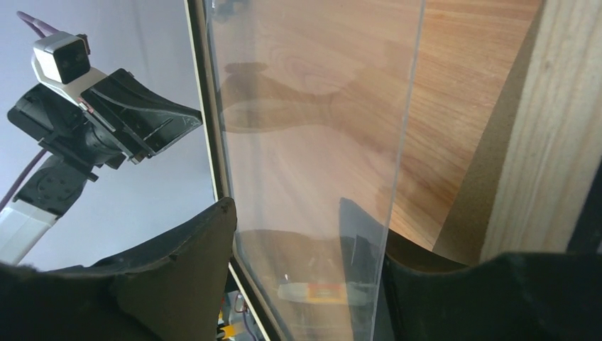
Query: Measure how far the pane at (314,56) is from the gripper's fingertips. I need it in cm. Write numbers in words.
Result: eleven centimetres
